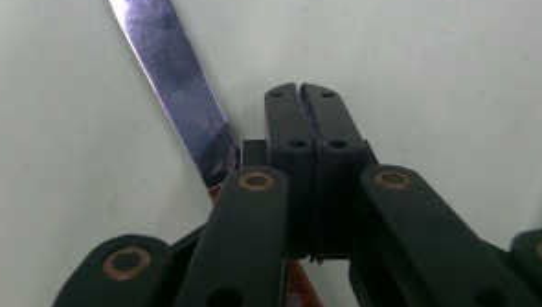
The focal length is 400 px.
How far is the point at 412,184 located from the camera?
0.229 feet

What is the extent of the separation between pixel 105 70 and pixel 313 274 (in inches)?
3.19

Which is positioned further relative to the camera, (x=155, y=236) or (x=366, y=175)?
(x=155, y=236)

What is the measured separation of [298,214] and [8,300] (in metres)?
0.09

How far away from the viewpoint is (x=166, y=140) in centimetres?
11.1

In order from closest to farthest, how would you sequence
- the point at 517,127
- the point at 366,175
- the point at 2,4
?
the point at 366,175 < the point at 2,4 < the point at 517,127

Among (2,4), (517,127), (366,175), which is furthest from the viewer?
(517,127)

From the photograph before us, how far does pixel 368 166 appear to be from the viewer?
2.98 inches

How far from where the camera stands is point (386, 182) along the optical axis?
0.07 meters

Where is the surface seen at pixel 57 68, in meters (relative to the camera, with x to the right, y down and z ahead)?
(-0.057, -0.023, 0.106)

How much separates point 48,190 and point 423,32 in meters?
0.12

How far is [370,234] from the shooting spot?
6.6cm

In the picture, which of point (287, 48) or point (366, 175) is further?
point (287, 48)

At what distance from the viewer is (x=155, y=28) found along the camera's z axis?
0.11 metres

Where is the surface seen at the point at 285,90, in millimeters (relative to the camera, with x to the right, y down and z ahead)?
(4, -16, 103)

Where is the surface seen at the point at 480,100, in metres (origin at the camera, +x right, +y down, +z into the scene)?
(0.065, -0.017, 0.123)

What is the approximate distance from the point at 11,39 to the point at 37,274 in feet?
0.21

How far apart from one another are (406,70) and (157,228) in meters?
0.09

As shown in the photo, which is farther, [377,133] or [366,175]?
[377,133]

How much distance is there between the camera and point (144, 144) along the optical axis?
11.0 cm

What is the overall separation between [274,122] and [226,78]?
0.03m

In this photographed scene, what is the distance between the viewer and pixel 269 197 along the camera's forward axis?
65mm

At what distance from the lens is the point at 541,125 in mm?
126
